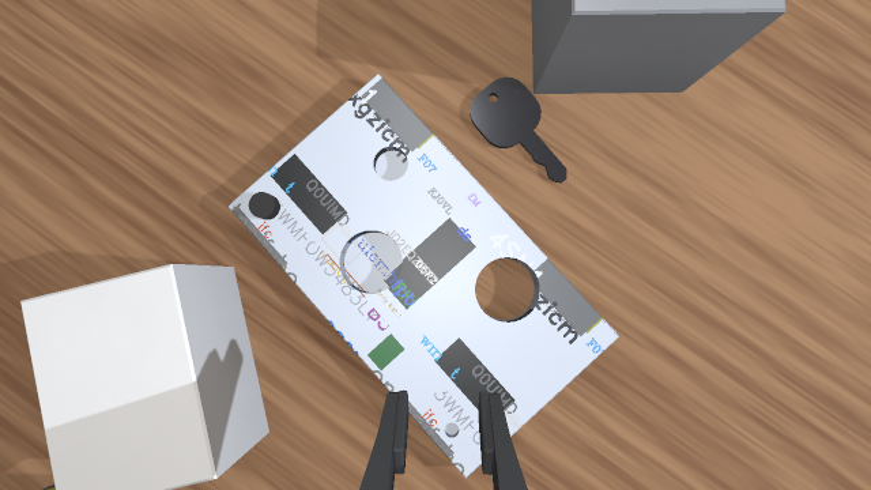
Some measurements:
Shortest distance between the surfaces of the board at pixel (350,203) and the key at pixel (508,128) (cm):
1.7
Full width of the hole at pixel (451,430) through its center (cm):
0.6
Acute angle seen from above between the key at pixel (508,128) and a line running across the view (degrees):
50
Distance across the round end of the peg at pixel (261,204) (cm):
1.0
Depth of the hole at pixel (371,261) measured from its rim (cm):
0.9
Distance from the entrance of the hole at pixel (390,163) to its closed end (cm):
0.6
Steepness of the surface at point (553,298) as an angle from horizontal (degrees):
0
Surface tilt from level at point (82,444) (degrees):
0
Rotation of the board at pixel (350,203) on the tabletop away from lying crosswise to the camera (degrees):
48
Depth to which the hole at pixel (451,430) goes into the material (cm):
0.4
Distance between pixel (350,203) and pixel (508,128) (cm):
7.2
